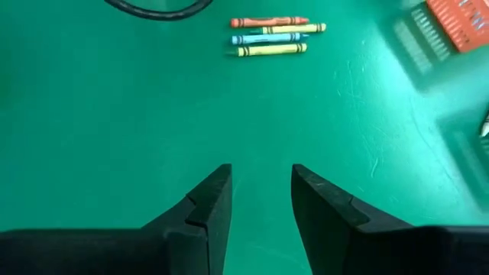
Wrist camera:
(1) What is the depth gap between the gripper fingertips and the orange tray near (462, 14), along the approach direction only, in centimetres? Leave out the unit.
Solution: 24.0
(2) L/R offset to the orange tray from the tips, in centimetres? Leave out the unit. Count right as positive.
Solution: 25.8
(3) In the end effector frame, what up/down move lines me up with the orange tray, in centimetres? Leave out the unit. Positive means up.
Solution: 8.8
